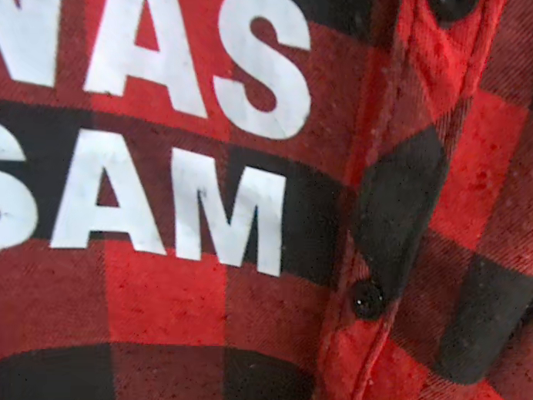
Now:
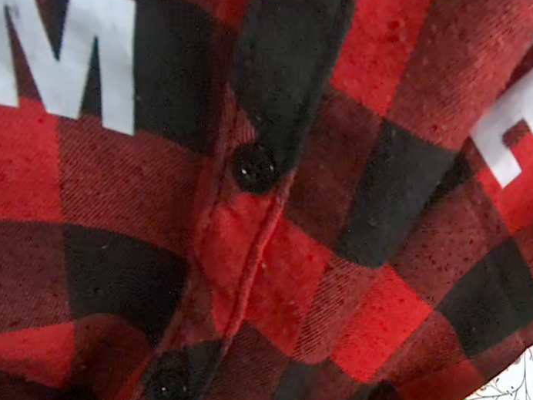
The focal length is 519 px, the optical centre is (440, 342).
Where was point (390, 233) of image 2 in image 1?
[482, 352]
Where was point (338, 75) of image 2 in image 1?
[435, 219]
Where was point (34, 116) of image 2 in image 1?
[210, 266]
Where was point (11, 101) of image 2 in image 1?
[196, 256]
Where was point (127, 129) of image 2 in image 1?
[275, 271]
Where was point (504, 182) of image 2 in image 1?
out of view
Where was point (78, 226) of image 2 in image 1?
[234, 348]
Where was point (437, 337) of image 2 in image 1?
out of view
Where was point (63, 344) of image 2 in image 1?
out of view
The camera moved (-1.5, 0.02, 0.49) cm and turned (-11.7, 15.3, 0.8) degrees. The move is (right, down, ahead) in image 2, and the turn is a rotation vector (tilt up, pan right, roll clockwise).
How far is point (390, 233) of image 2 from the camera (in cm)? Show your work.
Match in image 1: (482, 352)
Lens distortion: small, but non-square pixels can throw off triangulation
Depth by eye ≈ 14.8 cm
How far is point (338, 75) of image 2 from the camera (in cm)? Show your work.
Match in image 1: (435, 219)
Lens distortion: small, but non-square pixels can throw off triangulation
Depth by eye ≈ 12.9 cm
